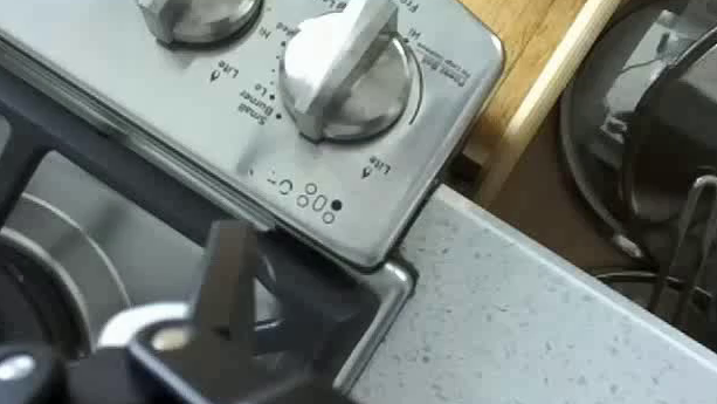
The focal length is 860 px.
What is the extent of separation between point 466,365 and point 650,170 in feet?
1.331

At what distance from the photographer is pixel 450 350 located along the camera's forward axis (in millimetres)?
351

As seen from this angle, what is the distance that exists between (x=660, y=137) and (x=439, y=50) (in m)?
0.400

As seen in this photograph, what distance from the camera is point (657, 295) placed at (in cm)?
73.0

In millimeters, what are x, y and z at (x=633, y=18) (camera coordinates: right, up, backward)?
(234, 157, -738)

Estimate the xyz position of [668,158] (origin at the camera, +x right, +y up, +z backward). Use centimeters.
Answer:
(24.4, 3.5, -68.8)

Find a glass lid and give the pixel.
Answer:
(624,82)

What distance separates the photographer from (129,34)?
0.337 m

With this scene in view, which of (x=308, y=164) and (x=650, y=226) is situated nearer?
(x=308, y=164)

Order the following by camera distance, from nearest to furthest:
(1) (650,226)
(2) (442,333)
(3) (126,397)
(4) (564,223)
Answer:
(3) (126,397) < (2) (442,333) < (1) (650,226) < (4) (564,223)

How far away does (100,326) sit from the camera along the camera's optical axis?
0.391 metres

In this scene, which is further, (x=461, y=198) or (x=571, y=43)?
(x=571, y=43)

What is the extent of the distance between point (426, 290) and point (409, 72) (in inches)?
3.50

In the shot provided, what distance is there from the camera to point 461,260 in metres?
0.347

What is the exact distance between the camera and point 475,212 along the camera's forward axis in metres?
0.350

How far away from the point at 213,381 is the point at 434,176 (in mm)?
231

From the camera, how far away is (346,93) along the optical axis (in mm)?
309

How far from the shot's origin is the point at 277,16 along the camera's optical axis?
338mm
